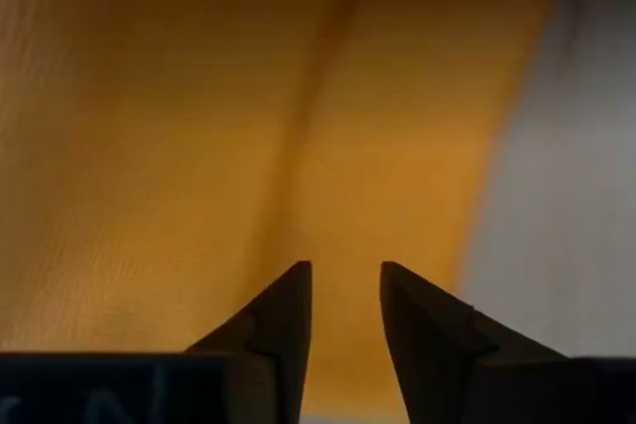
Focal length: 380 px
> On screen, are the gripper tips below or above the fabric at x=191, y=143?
below
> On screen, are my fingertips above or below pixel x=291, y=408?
above
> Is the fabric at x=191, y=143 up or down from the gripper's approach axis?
up
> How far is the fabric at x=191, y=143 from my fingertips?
8.1 cm
